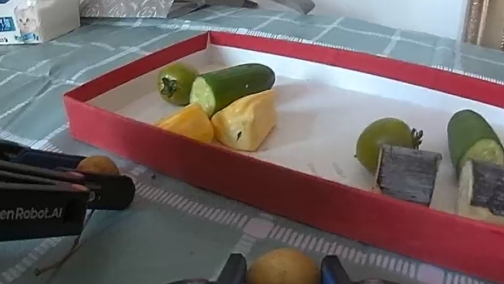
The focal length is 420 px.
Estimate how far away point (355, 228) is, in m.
0.193
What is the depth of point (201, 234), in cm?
20.4
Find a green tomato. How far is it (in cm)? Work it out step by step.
Pixel: (387, 130)
Edge pixels: (356, 158), (408, 126)
Size in pixels = √((408 − 356)² + (158 − 126)²) = 61 px
Actual size ≈ 3.6 cm
Depth = focal length × actual size / size in pixels = 420 × 3.6 / 61 = 24.8 cm
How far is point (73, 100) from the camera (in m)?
0.255
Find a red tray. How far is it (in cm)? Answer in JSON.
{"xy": [303, 175], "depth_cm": 19.0}
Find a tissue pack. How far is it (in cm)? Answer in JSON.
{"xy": [40, 14], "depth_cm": 48.4}
